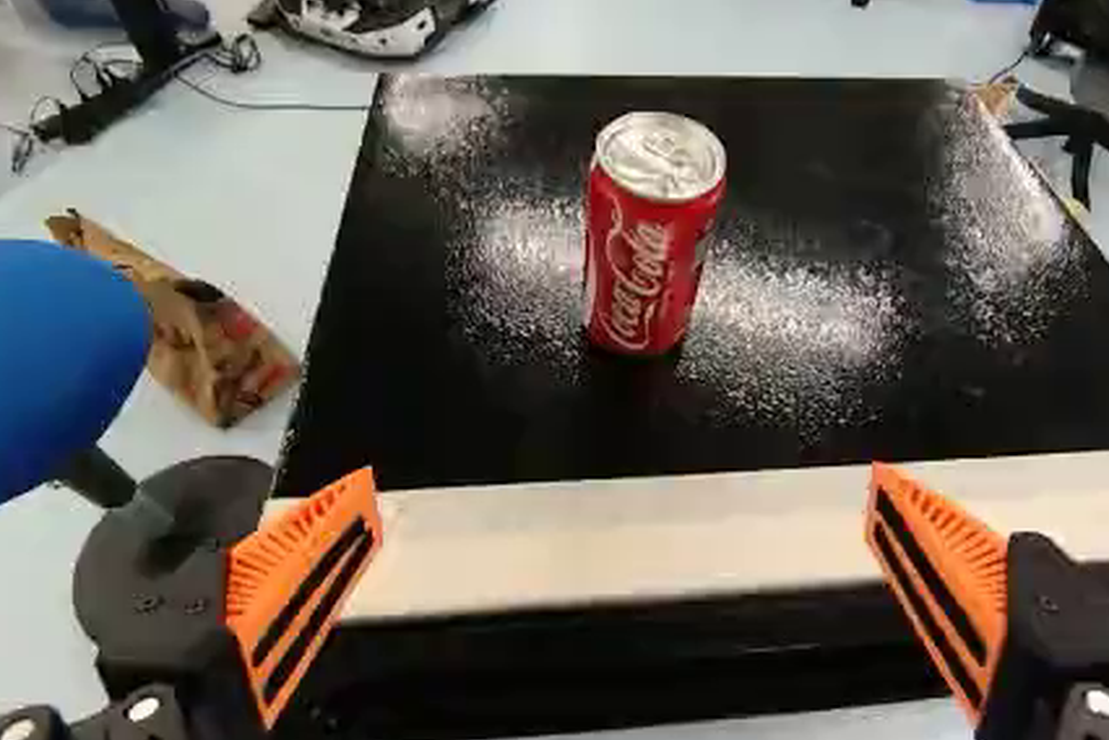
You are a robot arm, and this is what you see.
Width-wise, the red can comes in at 2.1 inches.
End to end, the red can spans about 4.5 inches.
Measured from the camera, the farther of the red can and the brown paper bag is the brown paper bag.
